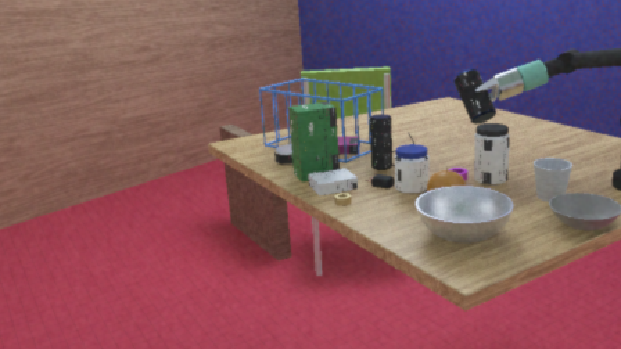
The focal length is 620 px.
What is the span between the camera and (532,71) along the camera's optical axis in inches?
56.06

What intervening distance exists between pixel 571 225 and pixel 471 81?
479mm

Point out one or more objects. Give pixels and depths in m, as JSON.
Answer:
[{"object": "can", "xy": [381, 141], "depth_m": 1.503}, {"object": "box", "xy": [313, 139], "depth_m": 1.464}, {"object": "bowl", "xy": [585, 209], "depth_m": 1.182}, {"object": "jar", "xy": [412, 169], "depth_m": 1.337}]

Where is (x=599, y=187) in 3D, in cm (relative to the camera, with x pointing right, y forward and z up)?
(65.0, 131.6, -3.0)

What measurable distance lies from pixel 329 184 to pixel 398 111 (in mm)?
797

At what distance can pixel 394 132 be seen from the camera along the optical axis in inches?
73.15

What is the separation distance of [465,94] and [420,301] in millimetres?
1269

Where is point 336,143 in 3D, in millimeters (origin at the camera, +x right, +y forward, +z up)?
(63, 1486, 76)

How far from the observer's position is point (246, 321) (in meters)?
2.48

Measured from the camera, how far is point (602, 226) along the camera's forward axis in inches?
42.97

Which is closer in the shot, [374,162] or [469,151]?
[374,162]

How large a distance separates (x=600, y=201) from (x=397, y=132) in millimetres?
777

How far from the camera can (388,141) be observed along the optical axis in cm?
150.9

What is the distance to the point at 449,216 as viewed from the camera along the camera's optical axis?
1.20m

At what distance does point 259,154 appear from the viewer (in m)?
1.73

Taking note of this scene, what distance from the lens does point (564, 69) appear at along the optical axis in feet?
4.69
